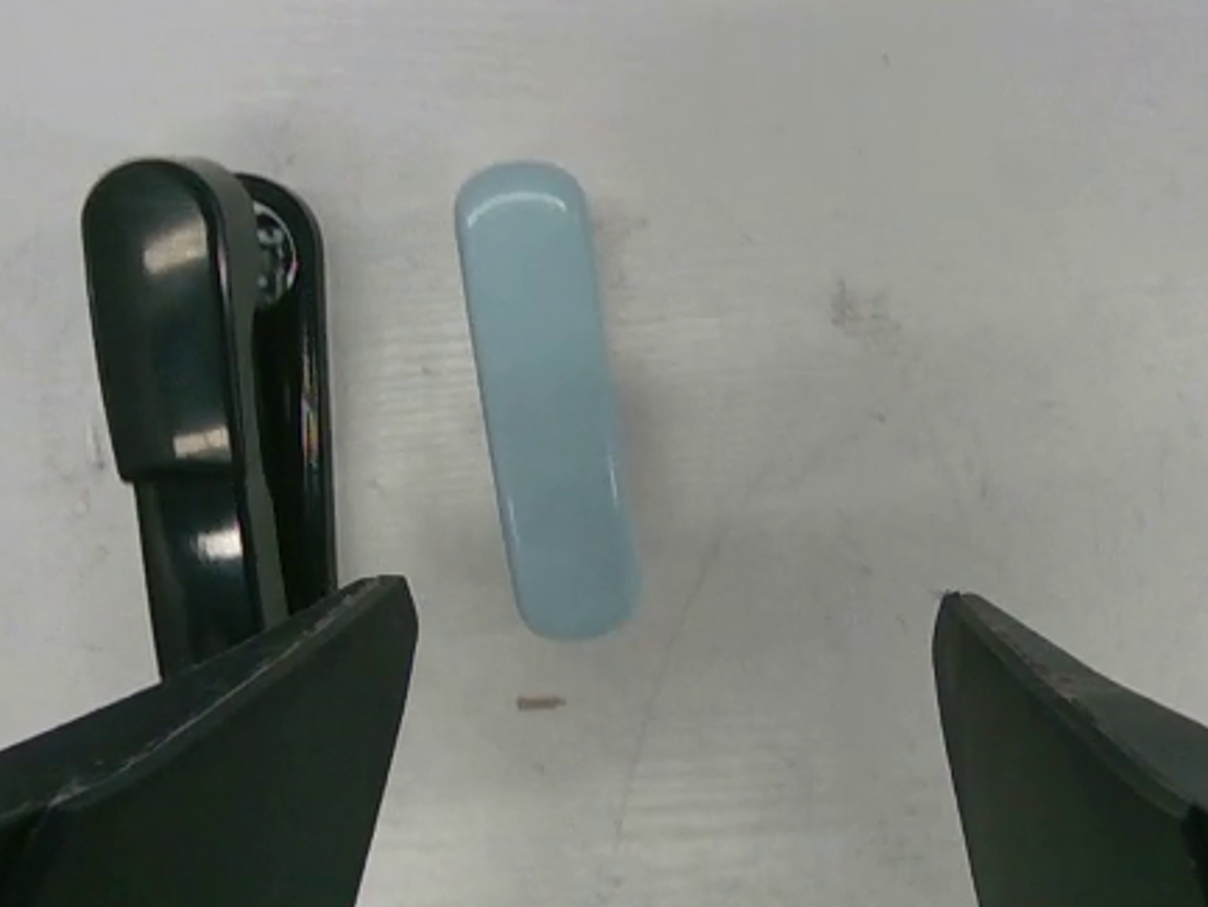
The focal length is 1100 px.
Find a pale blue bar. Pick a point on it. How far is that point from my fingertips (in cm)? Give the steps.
Where the fingertips would meet: pixel (668, 613), depth: about 14.9 cm
Pale blue bar: pixel (523, 210), depth: about 22.7 cm
Ahead = object depth - fingertip depth = 22.7 - 14.9 = 7.8 cm
Right of the fingertips: about -3.3 cm
Down from the fingertips: about -7.4 cm
Distance = sqrt(ahead^2 + right^2 + down^2) = sqrt(7.8^2 + (-3.3)^2 + (-7.4)^2) = 11.2 cm
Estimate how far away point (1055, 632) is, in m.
0.291
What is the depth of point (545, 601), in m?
0.242
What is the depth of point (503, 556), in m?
0.278
